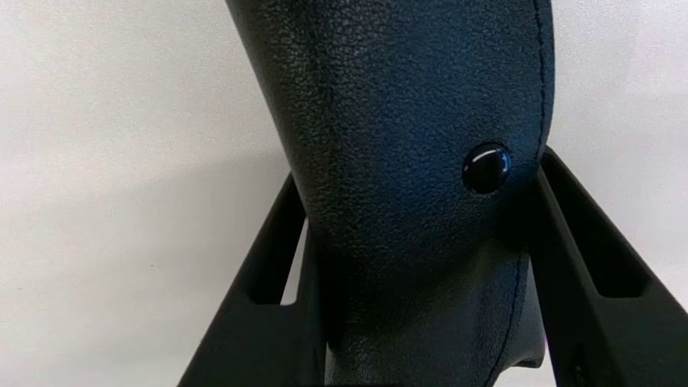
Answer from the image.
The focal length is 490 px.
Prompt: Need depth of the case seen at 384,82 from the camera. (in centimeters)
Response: 8.6 centimeters

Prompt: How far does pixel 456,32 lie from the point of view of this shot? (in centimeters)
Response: 8.6 centimeters

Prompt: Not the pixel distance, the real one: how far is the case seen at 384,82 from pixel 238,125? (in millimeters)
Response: 60 millimeters

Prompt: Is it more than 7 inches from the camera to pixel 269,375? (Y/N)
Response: N

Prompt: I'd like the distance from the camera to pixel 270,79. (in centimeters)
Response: 8.9 centimeters

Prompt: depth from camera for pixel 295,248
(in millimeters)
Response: 111 millimeters

